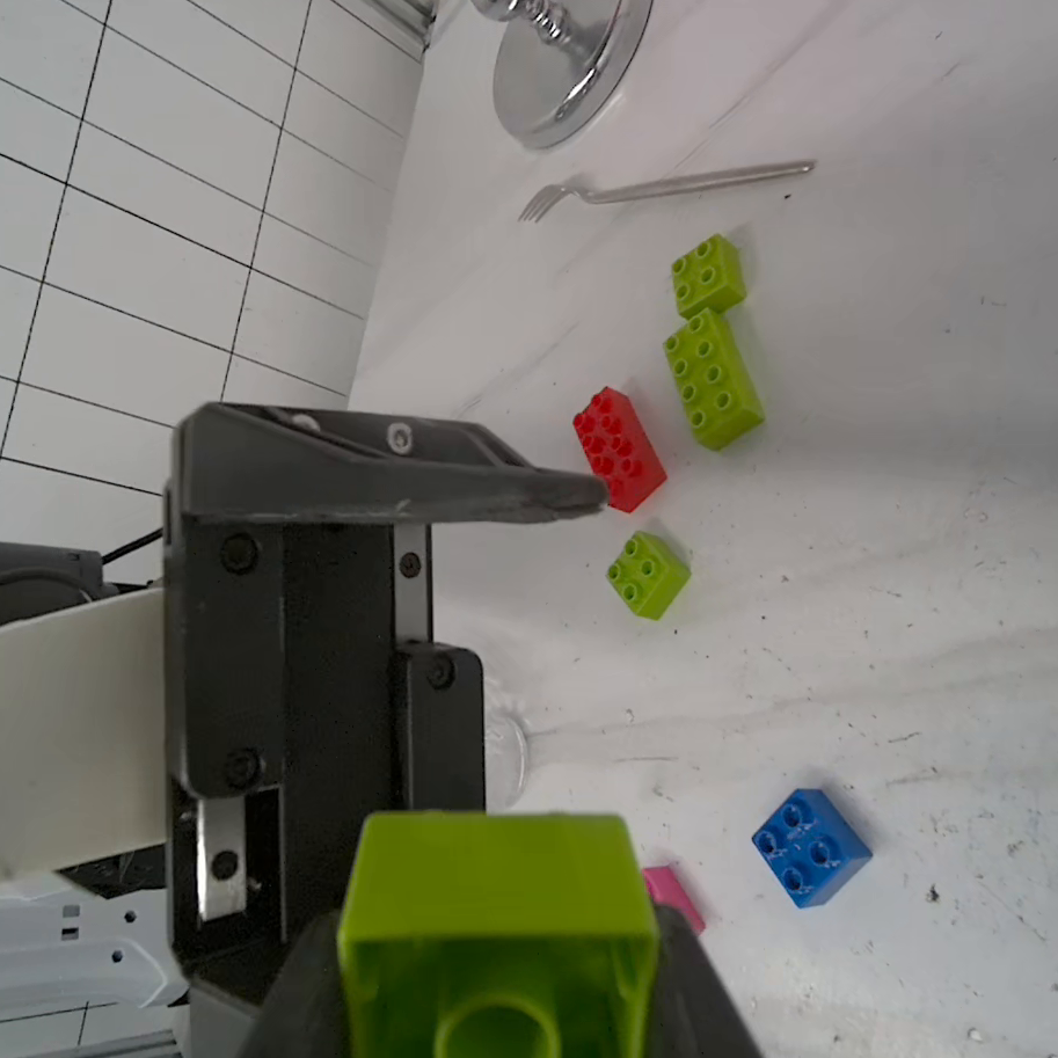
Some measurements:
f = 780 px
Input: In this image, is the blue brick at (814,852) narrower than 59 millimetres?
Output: yes
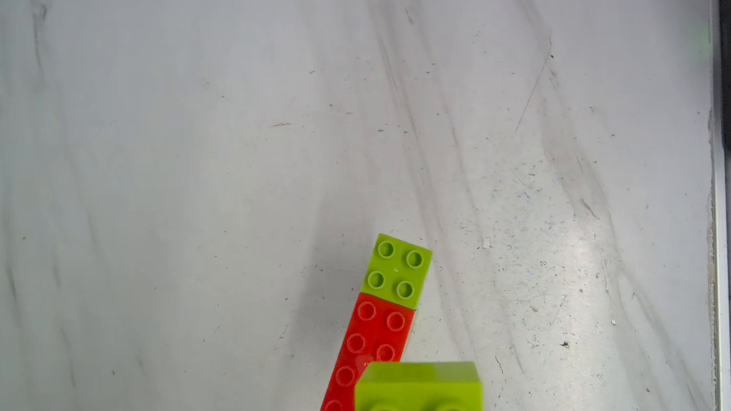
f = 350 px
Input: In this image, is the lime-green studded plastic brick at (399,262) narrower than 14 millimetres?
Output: no
